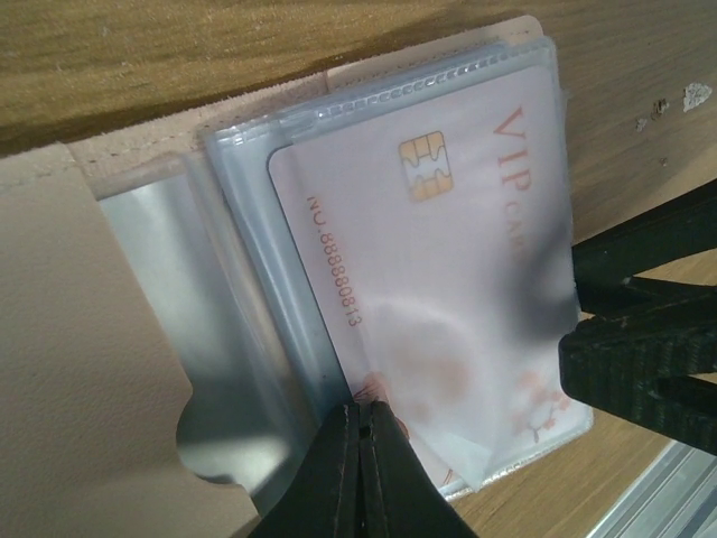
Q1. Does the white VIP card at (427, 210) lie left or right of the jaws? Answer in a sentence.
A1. To bring the tool in line with the white VIP card, nudge it right.

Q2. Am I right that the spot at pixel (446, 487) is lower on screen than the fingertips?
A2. Yes.

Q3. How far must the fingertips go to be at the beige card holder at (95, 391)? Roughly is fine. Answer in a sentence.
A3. The gap from the gripper tips to the beige card holder at (95, 391) is around 52 millimetres.

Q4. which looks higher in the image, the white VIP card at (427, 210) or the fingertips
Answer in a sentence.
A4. In the image, the white VIP card at (427, 210) appears higher than the fingertips.

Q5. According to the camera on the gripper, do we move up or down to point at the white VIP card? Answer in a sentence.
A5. In this camera frame, the fingers aim at the white VIP card once they move up.

